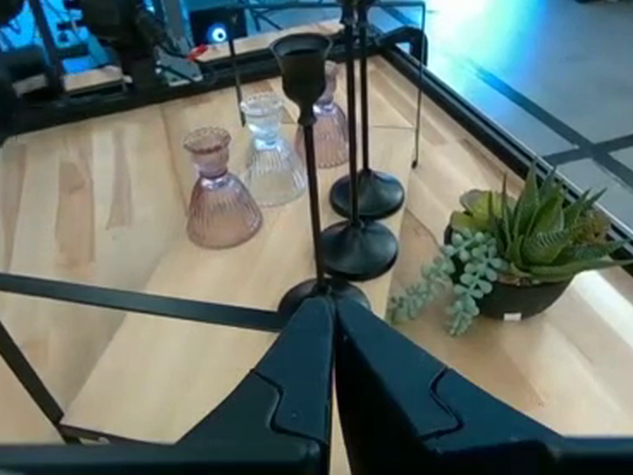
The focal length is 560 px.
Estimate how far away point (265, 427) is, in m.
0.060
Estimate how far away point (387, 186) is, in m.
0.506
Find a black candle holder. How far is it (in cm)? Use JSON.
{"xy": [300, 50], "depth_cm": 36.4}
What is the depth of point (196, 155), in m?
0.450
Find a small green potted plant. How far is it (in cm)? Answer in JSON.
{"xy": [525, 240], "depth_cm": 39.3}
